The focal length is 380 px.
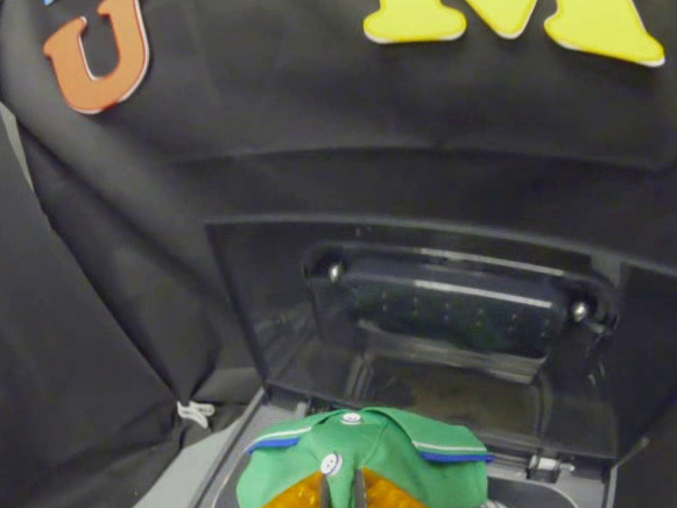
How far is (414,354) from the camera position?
0.854 feet

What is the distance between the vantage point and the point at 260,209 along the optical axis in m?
0.612

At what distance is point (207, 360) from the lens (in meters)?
1.007

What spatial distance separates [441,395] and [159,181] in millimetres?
621

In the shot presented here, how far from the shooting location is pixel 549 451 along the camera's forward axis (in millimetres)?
241

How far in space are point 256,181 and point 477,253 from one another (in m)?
0.451

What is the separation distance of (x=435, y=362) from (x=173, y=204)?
0.592 meters

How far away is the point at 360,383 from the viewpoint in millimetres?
301

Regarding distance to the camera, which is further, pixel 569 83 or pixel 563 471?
pixel 569 83

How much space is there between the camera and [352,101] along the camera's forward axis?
1.492 ft

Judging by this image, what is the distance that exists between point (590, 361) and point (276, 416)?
0.930ft

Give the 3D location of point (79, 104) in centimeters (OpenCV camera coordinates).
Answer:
(-50.3, -38.0, 54.9)

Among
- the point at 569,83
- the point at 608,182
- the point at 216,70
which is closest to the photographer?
the point at 569,83

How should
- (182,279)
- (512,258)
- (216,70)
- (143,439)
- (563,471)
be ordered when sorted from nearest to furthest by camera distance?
(512,258), (563,471), (216,70), (182,279), (143,439)

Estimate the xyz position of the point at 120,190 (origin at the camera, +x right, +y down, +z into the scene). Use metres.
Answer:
(-0.437, -0.171, 0.663)

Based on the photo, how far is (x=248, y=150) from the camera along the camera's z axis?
1.794ft

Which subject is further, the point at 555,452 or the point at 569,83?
the point at 569,83

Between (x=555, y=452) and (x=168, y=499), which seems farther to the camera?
(x=168, y=499)

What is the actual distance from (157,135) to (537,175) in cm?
59.0

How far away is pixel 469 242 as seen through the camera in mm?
195

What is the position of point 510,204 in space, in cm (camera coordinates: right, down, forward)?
(23.3, -8.7, 47.6)

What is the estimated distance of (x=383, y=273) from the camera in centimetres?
22.6

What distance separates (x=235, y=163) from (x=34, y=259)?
0.543m
